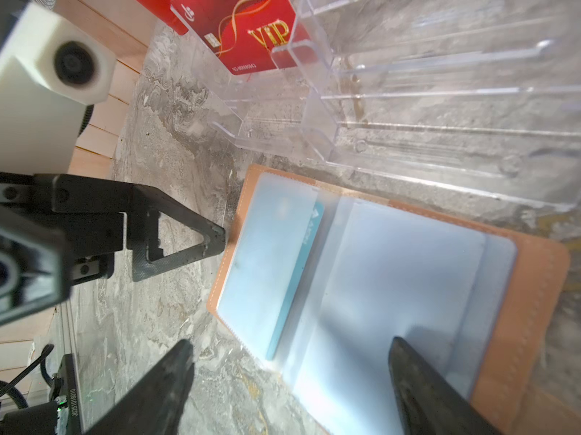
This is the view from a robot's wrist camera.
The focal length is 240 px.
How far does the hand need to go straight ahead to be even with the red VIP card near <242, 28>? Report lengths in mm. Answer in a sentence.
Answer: Along where the gripper points, the separation between its tips and the red VIP card near <242, 28> is 104 mm.
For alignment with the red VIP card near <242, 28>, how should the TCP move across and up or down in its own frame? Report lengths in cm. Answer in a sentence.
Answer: To line the gripper up with the red VIP card near <242, 28> in its own frame, it should move 3.0 cm to the left and 11.5 cm up.
